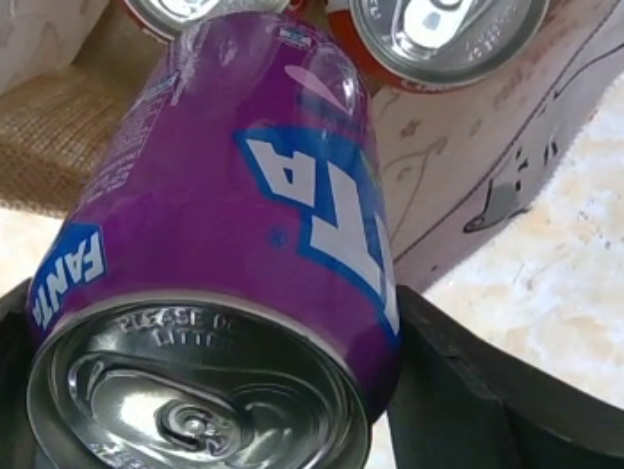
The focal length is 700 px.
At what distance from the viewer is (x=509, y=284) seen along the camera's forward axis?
356 millimetres

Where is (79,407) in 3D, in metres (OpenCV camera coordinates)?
(-0.037, 0.027, 0.108)

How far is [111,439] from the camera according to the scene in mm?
112

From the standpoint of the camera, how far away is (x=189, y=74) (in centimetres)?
14.1

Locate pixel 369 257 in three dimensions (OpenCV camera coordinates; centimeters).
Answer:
(0.9, 0.4, 11.5)

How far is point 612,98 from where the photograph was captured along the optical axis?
0.320 m

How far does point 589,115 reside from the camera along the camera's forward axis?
179mm

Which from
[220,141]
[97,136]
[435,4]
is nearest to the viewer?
[220,141]

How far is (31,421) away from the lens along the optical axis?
0.107 m

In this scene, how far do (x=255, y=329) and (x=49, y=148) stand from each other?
128mm

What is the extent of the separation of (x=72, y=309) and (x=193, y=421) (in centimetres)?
2.6

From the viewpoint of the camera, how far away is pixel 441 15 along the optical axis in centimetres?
19.0

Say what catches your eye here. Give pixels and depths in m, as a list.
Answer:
- purple soda can (225,222): 0.103 m

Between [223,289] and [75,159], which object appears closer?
[223,289]

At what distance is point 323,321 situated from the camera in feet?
0.332

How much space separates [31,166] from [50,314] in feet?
0.318

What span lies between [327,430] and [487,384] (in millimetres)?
29

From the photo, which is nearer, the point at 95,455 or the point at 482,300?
the point at 95,455
